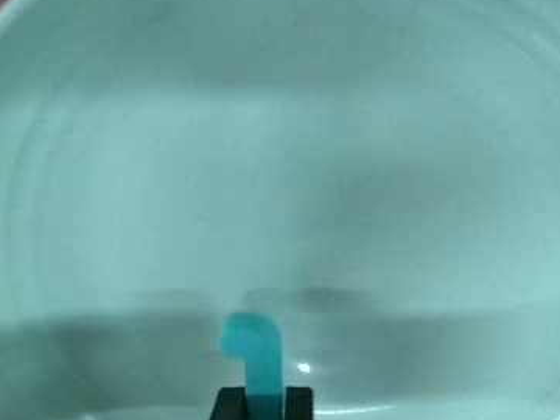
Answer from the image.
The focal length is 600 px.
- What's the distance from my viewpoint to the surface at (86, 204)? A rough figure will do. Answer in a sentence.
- The surface at (86, 204) lies at roughly 15 cm from the camera.
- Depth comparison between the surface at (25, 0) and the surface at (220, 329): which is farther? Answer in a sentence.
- Depth comparison of the surface at (25, 0) and the surface at (220, 329): the farther is the surface at (220, 329).
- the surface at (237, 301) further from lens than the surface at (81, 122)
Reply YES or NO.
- YES.
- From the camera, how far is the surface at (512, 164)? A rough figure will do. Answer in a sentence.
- The range from the camera to the surface at (512, 164) is 14 cm.
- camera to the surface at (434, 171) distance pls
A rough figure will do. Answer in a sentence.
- Relative to the camera, the surface at (434, 171) sits at a depth of 15 cm.
